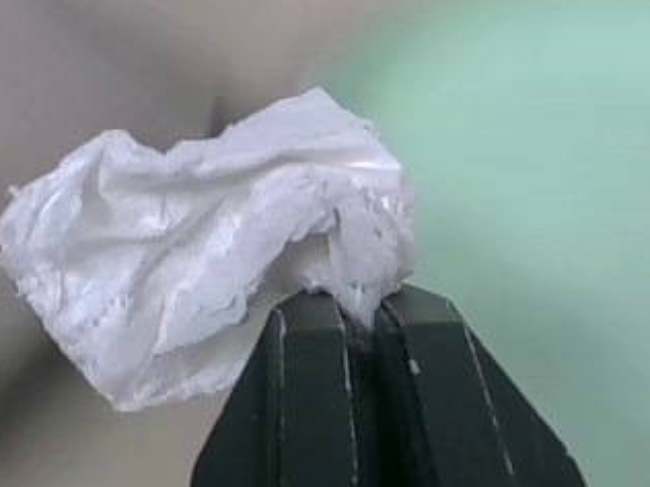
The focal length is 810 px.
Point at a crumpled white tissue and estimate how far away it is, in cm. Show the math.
Position in the image: (202, 239)
Opposite edges: (40, 318), (392, 154)
Size in the image = sqrt((392 - 40)^2 + (318 - 154)^2) = 388 px
Actual size: about 5.1 cm
Distance from the camera = focal length * actual size / size in the image = 810 * 5.1 / 388 = 10.6 cm
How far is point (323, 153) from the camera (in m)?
0.105
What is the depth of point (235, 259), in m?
0.099
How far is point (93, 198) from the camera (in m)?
0.106
